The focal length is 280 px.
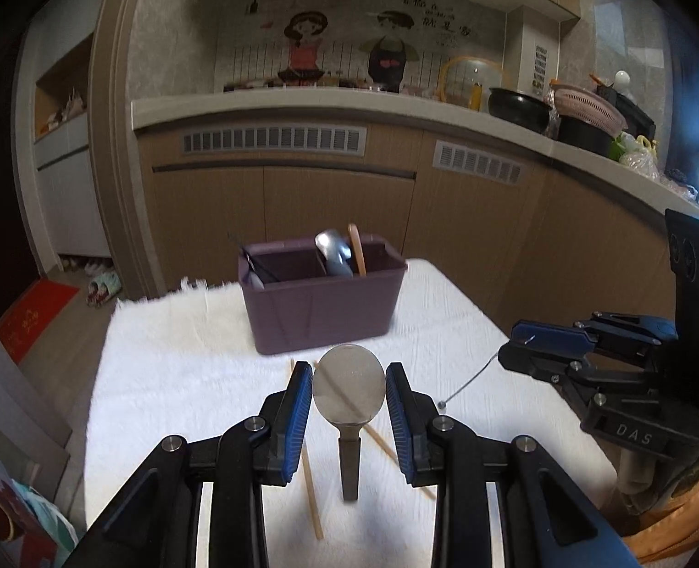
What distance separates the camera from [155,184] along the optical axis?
795 mm

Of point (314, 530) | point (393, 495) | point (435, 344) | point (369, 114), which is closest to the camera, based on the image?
point (314, 530)

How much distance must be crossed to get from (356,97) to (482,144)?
0.370 m

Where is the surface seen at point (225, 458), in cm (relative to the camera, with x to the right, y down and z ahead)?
(-3.3, 4.6, 6.0)

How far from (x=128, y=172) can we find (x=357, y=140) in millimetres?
783

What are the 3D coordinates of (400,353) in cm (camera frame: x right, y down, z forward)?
(6.6, 8.9, 35.5)

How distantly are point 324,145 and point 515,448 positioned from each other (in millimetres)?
800

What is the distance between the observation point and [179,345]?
320mm

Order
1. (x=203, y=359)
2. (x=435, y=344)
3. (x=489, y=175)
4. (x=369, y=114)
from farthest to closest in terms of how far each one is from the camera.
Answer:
(x=489, y=175) → (x=369, y=114) → (x=435, y=344) → (x=203, y=359)

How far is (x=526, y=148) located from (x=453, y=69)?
0.657 m

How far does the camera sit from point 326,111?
0.664 metres

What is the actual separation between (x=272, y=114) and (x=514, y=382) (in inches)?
32.74

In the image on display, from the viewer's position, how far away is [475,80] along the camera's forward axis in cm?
96.2

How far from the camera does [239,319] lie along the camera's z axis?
1.237 ft

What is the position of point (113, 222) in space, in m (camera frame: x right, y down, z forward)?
(-0.856, -0.237, 0.741)

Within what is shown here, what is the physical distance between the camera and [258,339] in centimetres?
31.4

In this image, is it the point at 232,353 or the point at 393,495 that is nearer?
the point at 393,495

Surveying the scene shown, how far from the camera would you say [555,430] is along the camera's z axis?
0.251 metres

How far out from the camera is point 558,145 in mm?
577

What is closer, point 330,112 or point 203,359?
point 203,359

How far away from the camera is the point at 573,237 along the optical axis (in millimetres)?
585

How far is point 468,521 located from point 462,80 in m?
1.456

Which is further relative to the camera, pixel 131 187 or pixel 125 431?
pixel 131 187
